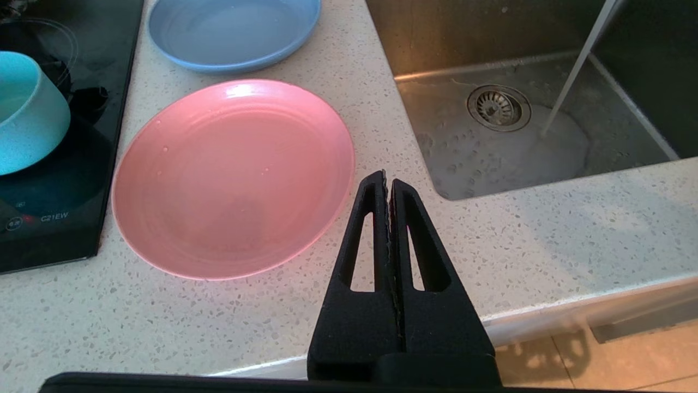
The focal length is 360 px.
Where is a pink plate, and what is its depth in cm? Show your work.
Pixel: (233, 178)
Edge pixels: (122, 232), (346, 127)
Span in the image = √((346 - 122)² + (232 - 127)²) = 247 px
Actual span ≈ 19.7 cm
Distance = focal length · actual span / span in the image = 360 · 19.7 / 247 = 28.7 cm
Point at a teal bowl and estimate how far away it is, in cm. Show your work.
Pixel: (35, 111)
Edge pixels: (35, 61), (35, 162)
Span in the image = 162 - 61 = 101 px
Actual span ≈ 8.8 cm
Distance = focal length · actual span / span in the image = 360 · 8.8 / 101 = 31.4 cm
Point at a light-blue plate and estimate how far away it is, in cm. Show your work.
Pixel: (219, 36)
Edge pixels: (150, 36), (309, 36)
Span in the image = 309 - 150 = 159 px
Actual span ≈ 17.3 cm
Distance = focal length · actual span / span in the image = 360 · 17.3 / 159 = 39.2 cm
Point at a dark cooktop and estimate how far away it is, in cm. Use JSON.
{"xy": [76, 34], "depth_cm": 42.5}
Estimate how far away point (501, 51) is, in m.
0.705
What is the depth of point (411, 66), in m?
0.693
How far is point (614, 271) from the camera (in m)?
0.282
